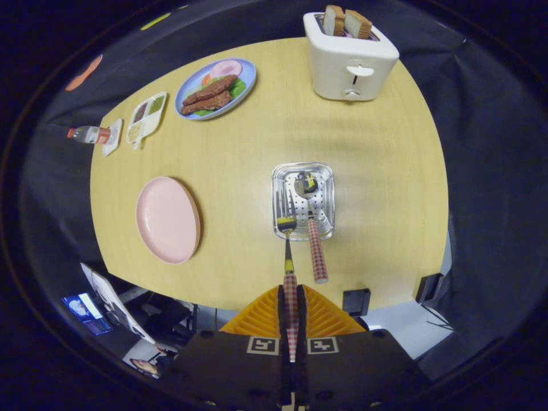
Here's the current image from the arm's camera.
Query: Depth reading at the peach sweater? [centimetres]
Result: No peach sweater visible
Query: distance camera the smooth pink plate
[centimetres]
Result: 37.2 centimeters
